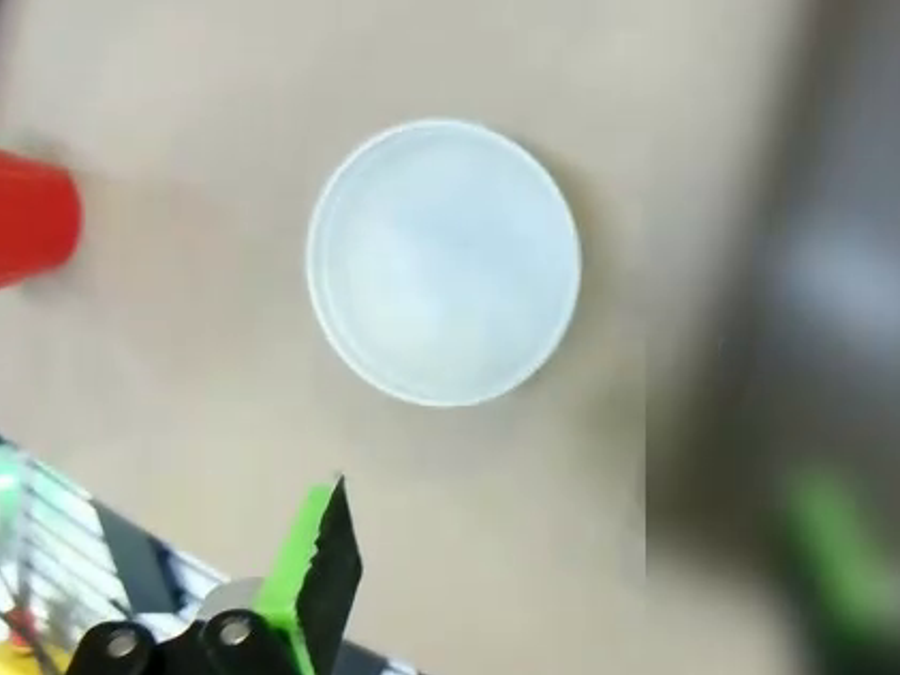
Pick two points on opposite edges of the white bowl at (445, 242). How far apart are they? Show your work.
Actual size: about 11.4 cm
Edges: (443, 120), (443, 406)
Size in the image = 406 - 120 = 286 px
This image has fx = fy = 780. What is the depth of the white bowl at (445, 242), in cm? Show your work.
Depth = focal length * actual size / size in the image = 780 * 11.4 / 286 = 31.1 cm
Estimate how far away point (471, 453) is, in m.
0.353
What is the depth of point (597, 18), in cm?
32.6
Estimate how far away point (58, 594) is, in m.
0.612
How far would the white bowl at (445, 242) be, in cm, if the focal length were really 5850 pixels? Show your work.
Depth = focal length * actual size / size in the image = 5850 * 11.4 / 286 = 233.2 cm
